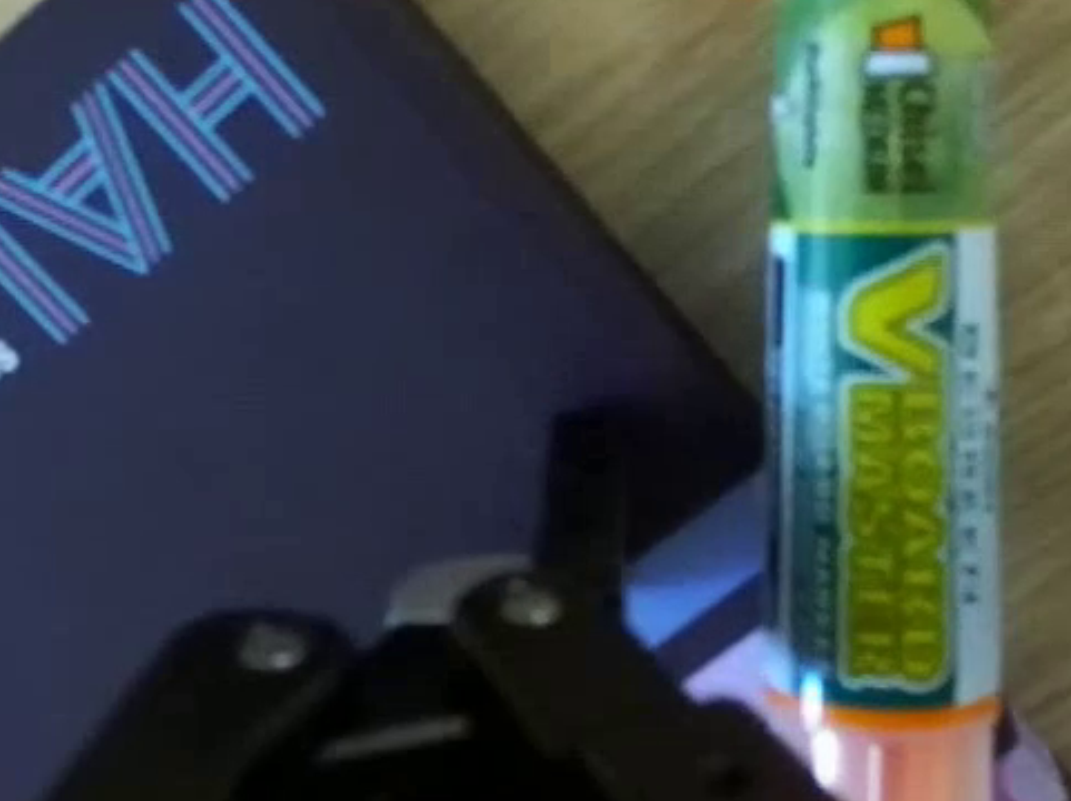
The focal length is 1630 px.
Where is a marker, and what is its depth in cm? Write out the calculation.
Position in the image: (882, 234)
Opposite edges: (773, 222), (991, 222)
Apparent size = 991 - 773 = 218 px
Actual size: about 1.9 cm
Depth = focal length * actual size / apparent size = 1630 * 1.9 / 218 = 14.2 cm
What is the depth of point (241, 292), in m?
0.16
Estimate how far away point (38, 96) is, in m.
0.16
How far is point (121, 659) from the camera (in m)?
0.17
